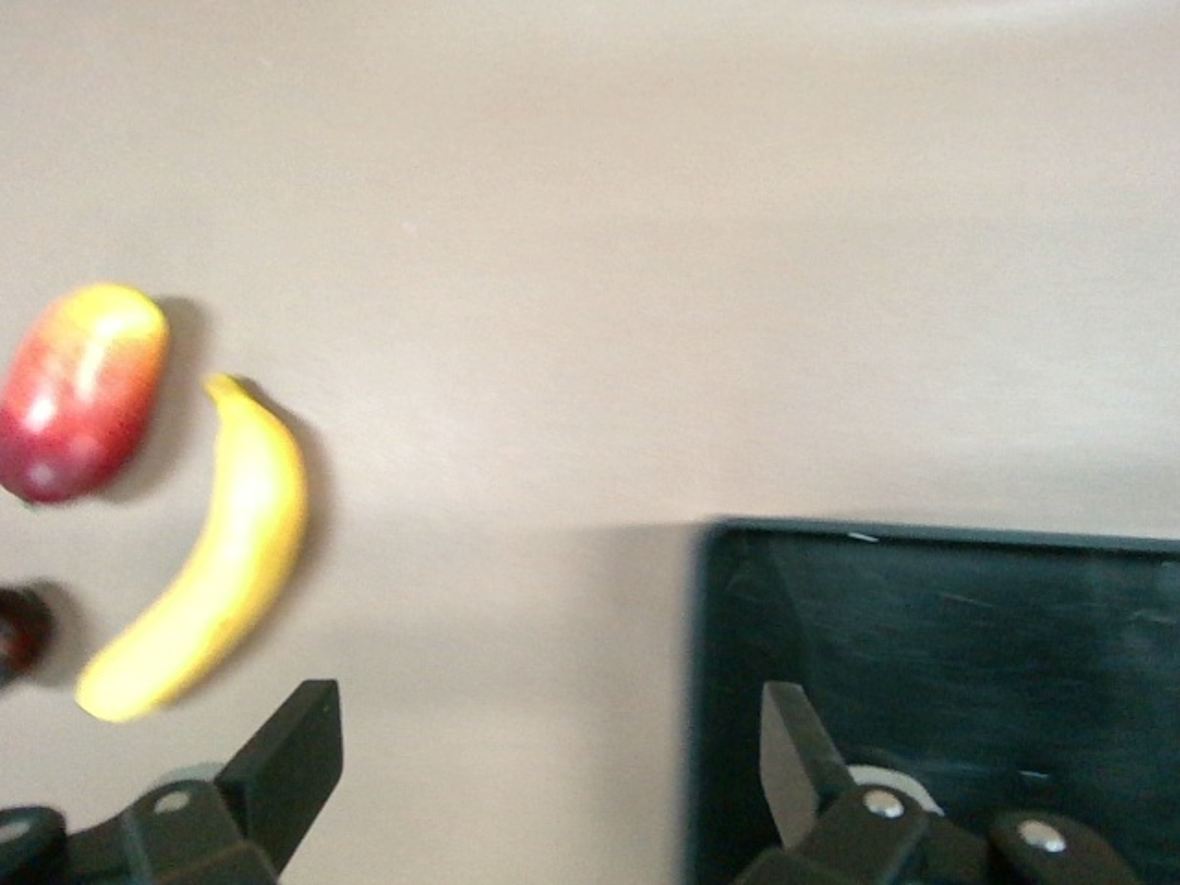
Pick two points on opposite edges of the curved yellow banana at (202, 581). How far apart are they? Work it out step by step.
True size: about 16.5 cm
Edges: (148, 710), (274, 415)
Size in pixels = sqrt((274 - 148)^2 + (710 - 415)^2) = 321 px
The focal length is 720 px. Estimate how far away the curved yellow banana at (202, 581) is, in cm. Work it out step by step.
Depth = focal length * true size / size in pixels = 720 * 16.5 / 321 = 37.0 cm
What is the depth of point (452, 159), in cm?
37.1
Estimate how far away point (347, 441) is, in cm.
37.7
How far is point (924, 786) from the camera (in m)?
0.328
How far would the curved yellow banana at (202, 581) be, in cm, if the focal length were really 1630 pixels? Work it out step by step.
Depth = focal length * true size / size in pixels = 1630 * 16.5 / 321 = 83.8 cm
